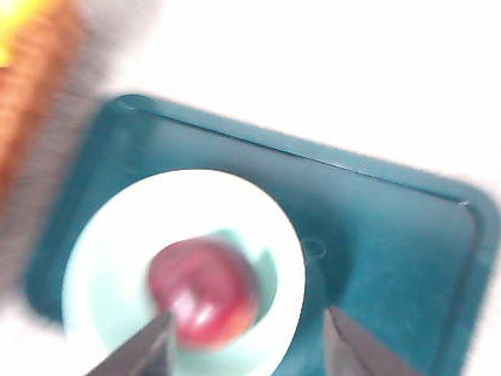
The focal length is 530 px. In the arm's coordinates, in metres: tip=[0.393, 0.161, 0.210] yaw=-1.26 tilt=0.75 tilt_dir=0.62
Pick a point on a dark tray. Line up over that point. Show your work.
Dark tray: at (399, 240)
Where the gripper would land: (335, 362)
Offset right in the image ≈ 0.040 m
Offset up in the image ≈ 0.066 m
Image right, in the arm's axes = (cos(yaw), sin(yaw)) = (cos(-1.26), sin(-1.26)) = (0.306, -0.952)
Image up, in the arm's axes = (-sin(yaw), cos(yaw)) = (0.952, 0.306)
Move = offset right · image right + offset up · image up = 0.040 · (0.306, -0.952) + 0.066 · (0.952, 0.306) = (0.075, -0.018) m
New position = tip + move = (0.393, 0.161) + (0.075, -0.018) = (0.468, 0.143) m
Length of the move = √(0.075² + (-0.018)²) = 0.077 m
Lined up before the move (within 0.02 m)? 0.077 ≥ 0.02, so no
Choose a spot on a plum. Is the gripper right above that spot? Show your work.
Plum: at (199, 279)
Where the gripper would land: (335, 362)
Offset right in the image ≈ -0.057 m
Offset up in the image ≈ 0.035 m
Image right, in the arm's axes = (cos(yaw), sin(yaw)) = (cos(-1.26), sin(-1.26)) = (0.306, -0.952)
Image up, in the arm's axes = (-sin(yaw), cos(yaw)) = (0.952, 0.306)
Move = offset right · image right + offset up · image up = -0.057 · (0.306, -0.952) + 0.035 · (0.952, 0.306) = (0.016, 0.065) m
New position = tip + move = (0.393, 0.161) + (0.016, 0.065) = (0.409, 0.226) m
Length of the move = √(0.016² + 0.065²) = 0.067 m
Lined up (within 0.02 m)? 0.067 ≥ 0.02, so no
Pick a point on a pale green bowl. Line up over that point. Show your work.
Pale green bowl: at (171, 207)
Where the gripper would land: (335, 362)
Offset right in the image ≈ -0.084 m
Offset up in the image ≈ 0.082 m
Image right, in the arm's axes = (cos(yaw), sin(yaw)) = (cos(-1.26), sin(-1.26)) = (0.306, -0.952)
Image up, in the arm's axes = (-sin(yaw), cos(yaw)) = (0.952, 0.306)
Move = offset right · image right + offset up · image up = -0.084 · (0.306, -0.952) + 0.082 · (0.952, 0.306) = (0.052, 0.105) m
New position = tip + move = (0.393, 0.161) + (0.052, 0.105) = (0.445, 0.266) m
Length of the move = √(0.052² + 0.105²) = 0.117 m
Lined up before the move (within 0.02 m)? 0.117 ≥ 0.02, so no
